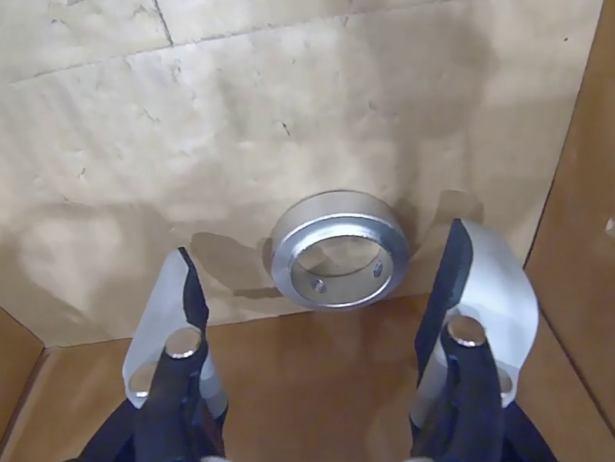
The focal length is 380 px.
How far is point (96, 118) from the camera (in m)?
0.102
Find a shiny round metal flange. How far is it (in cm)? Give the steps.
Position in the image: (338, 214)
Opposite edges: (273, 250), (408, 250)
Size in pixels = 408 - 273 = 135 px
Real size: about 4.8 cm
Distance = focal length * real size / size in pixels = 380 * 4.8 / 135 = 13.5 cm
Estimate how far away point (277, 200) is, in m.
0.128
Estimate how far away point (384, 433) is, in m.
0.134
